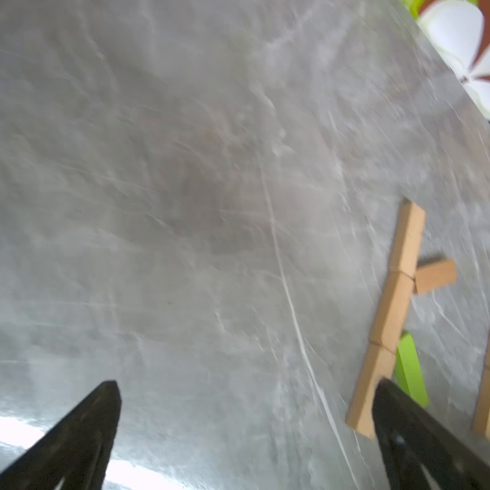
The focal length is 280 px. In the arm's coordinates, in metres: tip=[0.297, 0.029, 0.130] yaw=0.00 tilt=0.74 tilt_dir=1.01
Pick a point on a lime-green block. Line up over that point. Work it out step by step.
Lime-green block: at (408, 375)
Spot straight below the gripper: (174, 336)
Error right in the picture ≈ 0.235 m
Error up in the picture ≈ -0.053 m
Picture right, in the arm's axes = (cos(yaw), sin(yaw)) = (cos(0.00), sin(0.00)) = (1.000, 0.000)
Picture up, in the arm's axes = (-sin(yaw), cos(yaw)) = (0.000, 1.000)
Move = error right × picture right + error up × picture up = 0.235 × (1.000, 0.000) + (-0.053) × (0.000, 1.000) = (0.235, -0.053) m
Goal = tip + move = (0.297, 0.029) + (0.235, -0.053) = (0.532, -0.024) m
Length of the move = √(0.235² + (-0.053)²) = 0.241 m
Lined up to begin with (within 0.02 m)? 0.241 ≥ 0.02, so no
